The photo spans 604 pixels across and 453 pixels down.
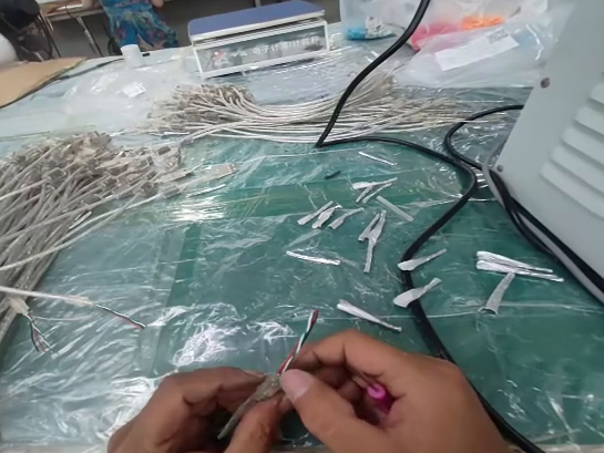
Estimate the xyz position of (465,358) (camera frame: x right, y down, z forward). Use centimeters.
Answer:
(9.8, 10.9, 23.8)

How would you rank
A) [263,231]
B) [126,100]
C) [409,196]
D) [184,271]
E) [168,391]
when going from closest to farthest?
1. [168,391]
2. [184,271]
3. [263,231]
4. [409,196]
5. [126,100]

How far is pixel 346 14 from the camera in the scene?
0.791 m

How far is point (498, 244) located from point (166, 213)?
320 millimetres

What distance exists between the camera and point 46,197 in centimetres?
36.4

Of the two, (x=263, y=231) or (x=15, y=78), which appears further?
(x=15, y=78)

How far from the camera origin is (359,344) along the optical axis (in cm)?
17.5

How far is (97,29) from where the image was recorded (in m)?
2.754

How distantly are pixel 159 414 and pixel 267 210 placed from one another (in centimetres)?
26.2

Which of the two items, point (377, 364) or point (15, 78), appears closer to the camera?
point (377, 364)

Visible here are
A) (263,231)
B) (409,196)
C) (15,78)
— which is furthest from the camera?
(15,78)

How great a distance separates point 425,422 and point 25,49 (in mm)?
1713

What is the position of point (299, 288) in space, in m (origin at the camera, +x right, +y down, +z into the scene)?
(-0.004, 0.066, 0.284)

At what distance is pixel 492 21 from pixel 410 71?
24.4 cm

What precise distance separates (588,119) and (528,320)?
0.177 meters

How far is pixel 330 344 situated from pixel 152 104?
0.667 metres

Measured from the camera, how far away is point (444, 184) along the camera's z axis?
0.394m

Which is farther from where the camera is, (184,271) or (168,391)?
(184,271)

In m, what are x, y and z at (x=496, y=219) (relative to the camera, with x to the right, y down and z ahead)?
(0.171, -0.008, 0.351)

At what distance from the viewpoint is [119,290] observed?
0.947 feet

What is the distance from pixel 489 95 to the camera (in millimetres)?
555

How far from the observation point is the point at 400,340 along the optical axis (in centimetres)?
25.0

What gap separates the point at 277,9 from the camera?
2.471ft
